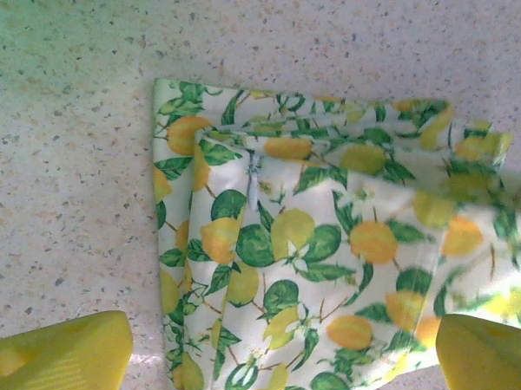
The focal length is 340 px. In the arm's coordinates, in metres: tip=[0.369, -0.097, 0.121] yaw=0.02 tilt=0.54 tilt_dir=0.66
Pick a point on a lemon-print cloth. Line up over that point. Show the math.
Lemon-print cloth: pixel (328, 224)
Where the gripper would land: (215, 258)
Offset right in the image ≈ 0.054 m
Offset up in the image ≈ 0.014 m
Image right, in the arm's axes = (cos(yaw), sin(yaw)) = (cos(0.02), sin(0.02)) = (1.000, 0.020)
Image up, in the arm's axes = (-sin(yaw), cos(yaw)) = (-0.020, 1.000)
Move = offset right × image right + offset up × image up = 0.054 × (1.000, 0.020) + 0.014 × (-0.020, 1.000) = (0.054, 0.015) m
Goal = tip + move = (0.369, -0.097) + (0.054, 0.015) = (0.423, -0.082) m
Distance to move = √(0.054² + 0.015²) = 0.056 m
Lined up before moving (within 0.02 m)? 0.056 ≥ 0.02, so no
